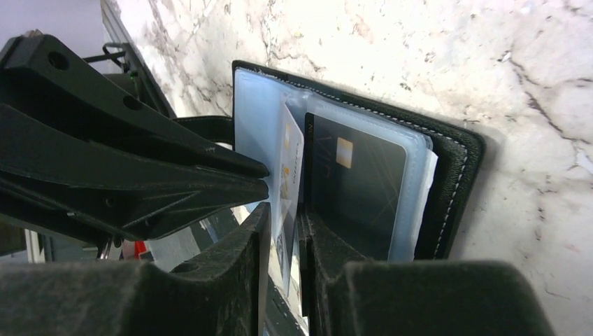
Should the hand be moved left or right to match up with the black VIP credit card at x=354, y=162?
right
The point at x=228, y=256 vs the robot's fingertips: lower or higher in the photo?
lower
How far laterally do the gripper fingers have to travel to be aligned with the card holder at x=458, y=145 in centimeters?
5 right
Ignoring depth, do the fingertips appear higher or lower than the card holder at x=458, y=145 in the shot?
lower
